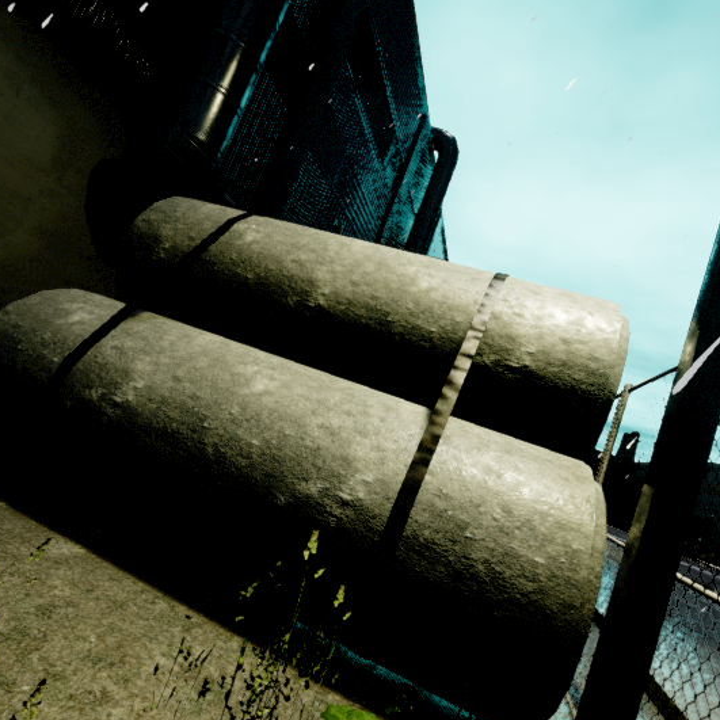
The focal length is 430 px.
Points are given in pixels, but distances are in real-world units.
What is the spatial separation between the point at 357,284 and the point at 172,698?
11.5 ft

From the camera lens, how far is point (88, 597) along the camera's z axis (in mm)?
2799

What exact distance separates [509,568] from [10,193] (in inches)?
293

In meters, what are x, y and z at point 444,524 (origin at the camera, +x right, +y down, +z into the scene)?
(0.55, 1.07, 2.77)

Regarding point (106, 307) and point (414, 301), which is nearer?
point (414, 301)

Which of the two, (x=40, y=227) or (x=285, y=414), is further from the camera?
(x=40, y=227)

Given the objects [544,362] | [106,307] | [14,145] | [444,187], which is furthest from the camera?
[444,187]

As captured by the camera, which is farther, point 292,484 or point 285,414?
point 285,414

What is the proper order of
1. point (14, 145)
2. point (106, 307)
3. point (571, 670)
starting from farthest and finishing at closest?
point (14, 145), point (106, 307), point (571, 670)

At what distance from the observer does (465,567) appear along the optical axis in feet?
8.71

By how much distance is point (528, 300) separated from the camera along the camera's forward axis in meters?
4.11

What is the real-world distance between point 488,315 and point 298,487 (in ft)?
7.49

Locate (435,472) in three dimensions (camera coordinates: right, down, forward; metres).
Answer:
(0.54, 0.79, 2.99)

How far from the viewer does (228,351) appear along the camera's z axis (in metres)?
4.04

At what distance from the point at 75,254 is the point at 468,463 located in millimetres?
7034

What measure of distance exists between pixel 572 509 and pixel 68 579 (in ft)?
11.1

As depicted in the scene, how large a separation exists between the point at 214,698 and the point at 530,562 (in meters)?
1.94

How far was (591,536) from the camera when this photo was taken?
264 cm

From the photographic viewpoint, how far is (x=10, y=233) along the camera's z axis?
243 inches

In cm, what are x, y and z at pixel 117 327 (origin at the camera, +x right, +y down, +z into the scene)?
(-227, -30, 418)

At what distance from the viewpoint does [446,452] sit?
3.13 metres

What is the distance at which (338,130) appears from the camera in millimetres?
13239

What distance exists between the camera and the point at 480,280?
172 inches
